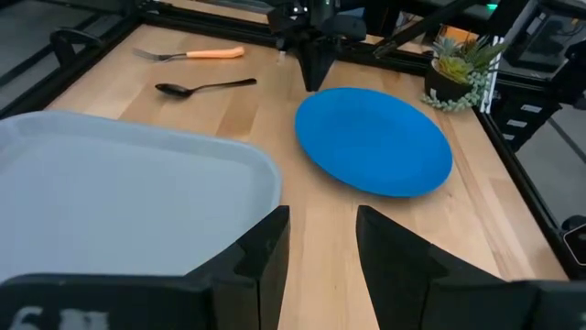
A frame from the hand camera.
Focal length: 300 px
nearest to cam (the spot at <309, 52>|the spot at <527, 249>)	the spot at <527, 249>
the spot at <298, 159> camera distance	43.2 centimeters
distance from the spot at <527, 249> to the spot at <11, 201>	62.1 centimeters
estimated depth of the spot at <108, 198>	33.8 centimeters
